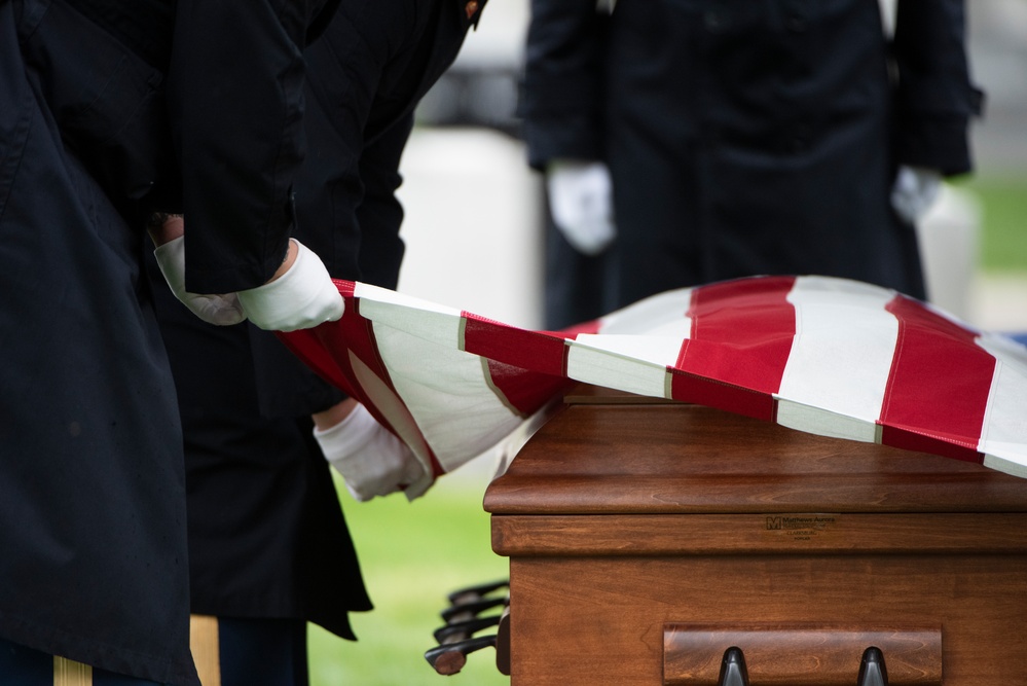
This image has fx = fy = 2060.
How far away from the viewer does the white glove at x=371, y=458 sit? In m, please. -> 2.93 metres
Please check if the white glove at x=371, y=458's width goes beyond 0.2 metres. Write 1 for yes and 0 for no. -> 0
